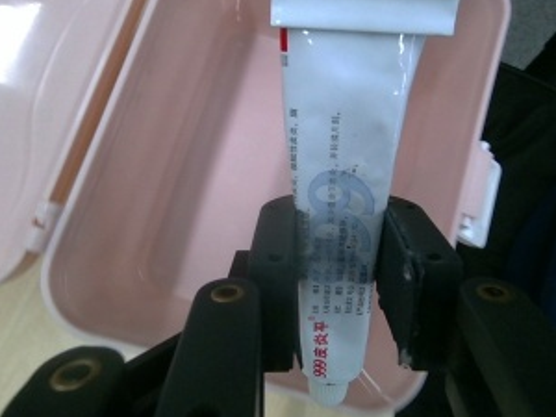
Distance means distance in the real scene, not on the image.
Report the point-to-point distance between the spot at pixel 8,193 and the spot at pixel 434,345. Reply in plain English.
distance from the spot at pixel 8,193 to the spot at pixel 434,345 is roughly 18.9 centimetres
What's the additional depth of the spot at pixel 532,86 compared with the spot at pixel 319,212? Reply in plain English.
The camera's distance to the spot at pixel 532,86 is greater than its distance to the spot at pixel 319,212 by 29.8 centimetres.
What's the 3D distance the spot at pixel 397,210 to the tube @ 343,156? Reply in plain English.
The distance of the spot at pixel 397,210 from the tube @ 343,156 is about 1.9 centimetres.
